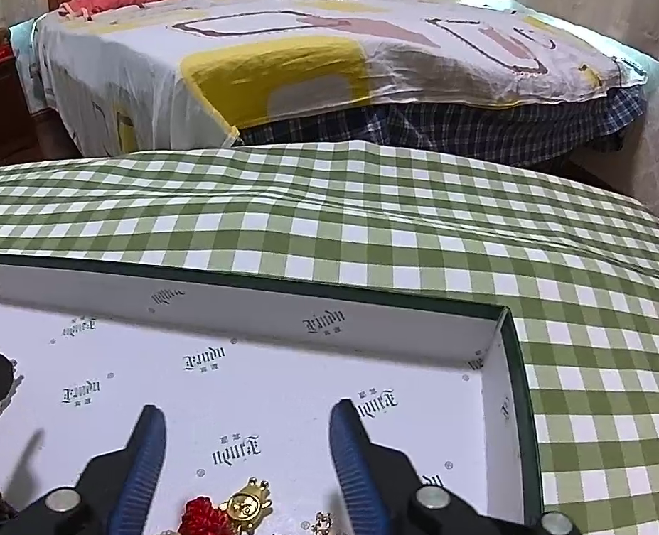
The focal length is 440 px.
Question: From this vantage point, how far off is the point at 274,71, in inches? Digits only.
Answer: 16.2

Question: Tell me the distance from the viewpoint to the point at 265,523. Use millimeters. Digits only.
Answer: 128

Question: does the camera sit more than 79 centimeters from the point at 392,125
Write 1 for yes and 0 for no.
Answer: 0

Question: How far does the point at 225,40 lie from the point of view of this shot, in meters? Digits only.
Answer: 0.448

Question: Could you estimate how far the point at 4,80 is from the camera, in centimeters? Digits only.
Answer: 139.0

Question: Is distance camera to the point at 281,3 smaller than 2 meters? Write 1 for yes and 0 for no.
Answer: 1

